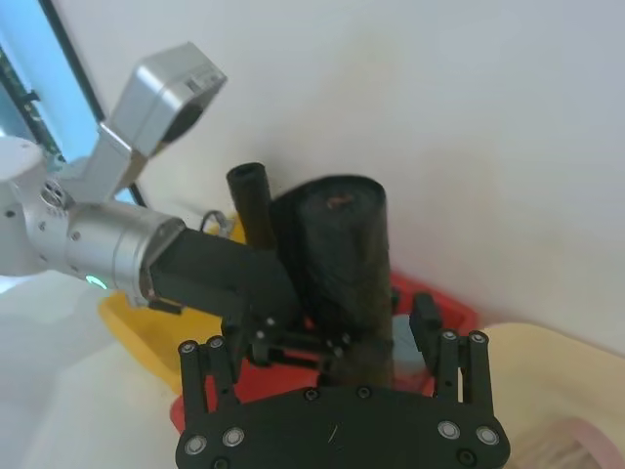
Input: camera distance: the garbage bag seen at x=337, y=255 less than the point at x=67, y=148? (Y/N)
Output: Y
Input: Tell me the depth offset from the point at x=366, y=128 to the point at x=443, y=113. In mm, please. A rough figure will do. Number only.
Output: -57
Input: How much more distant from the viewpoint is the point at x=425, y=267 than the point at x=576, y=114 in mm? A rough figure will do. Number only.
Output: 159
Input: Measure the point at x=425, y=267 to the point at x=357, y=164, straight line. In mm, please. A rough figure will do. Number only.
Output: 127
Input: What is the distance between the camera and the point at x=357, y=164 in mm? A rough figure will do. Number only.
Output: 388
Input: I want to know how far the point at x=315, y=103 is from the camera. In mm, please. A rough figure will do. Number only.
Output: 381
